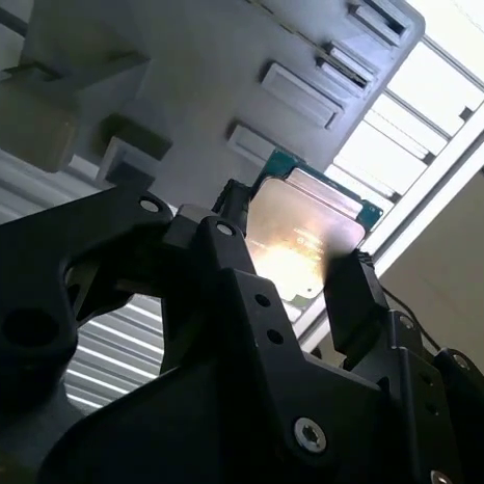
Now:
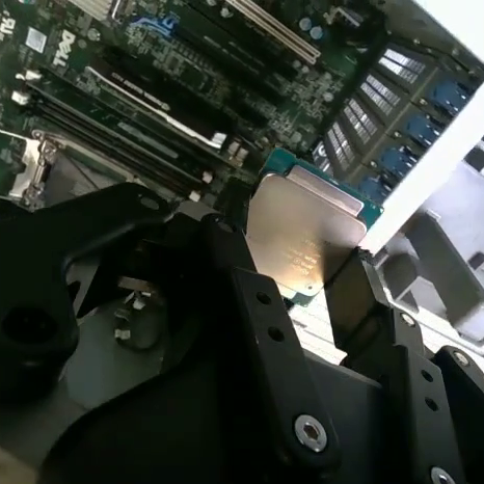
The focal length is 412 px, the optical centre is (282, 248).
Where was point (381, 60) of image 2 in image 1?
out of view
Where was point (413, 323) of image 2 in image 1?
on the gripper
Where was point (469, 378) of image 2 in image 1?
on the gripper
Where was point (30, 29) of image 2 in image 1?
out of view
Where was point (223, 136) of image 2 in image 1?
out of view
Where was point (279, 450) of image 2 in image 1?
on the gripper
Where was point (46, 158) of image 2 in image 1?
out of view
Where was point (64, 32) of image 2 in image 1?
out of view
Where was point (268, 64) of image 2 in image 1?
out of view
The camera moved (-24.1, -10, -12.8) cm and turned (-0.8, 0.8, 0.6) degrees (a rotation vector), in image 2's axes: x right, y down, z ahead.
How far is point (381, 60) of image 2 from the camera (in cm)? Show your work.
Match in image 1: out of view, so can't triangulate
Depth by eye ~ 28.7 cm
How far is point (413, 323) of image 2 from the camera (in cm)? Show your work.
Match in image 1: it moves with the camera, so can't triangulate
Depth by eye ~ 11.9 cm
